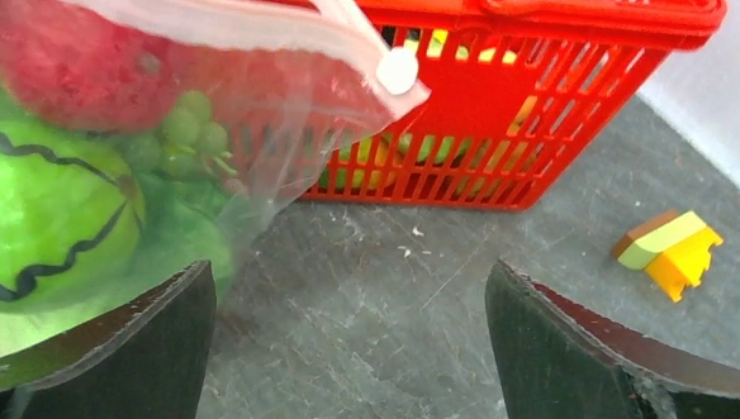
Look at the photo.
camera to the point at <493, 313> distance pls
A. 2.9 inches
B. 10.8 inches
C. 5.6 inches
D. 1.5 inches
C
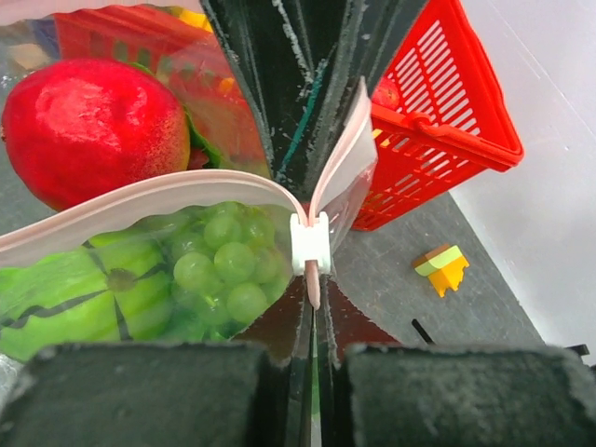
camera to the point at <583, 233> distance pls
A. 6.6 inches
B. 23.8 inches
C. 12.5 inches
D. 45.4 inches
B
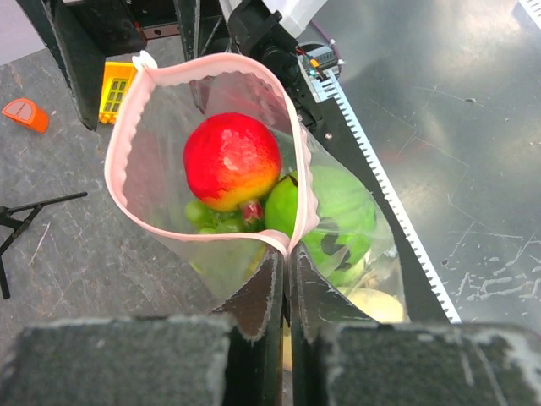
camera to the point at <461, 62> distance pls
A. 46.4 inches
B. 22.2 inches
B
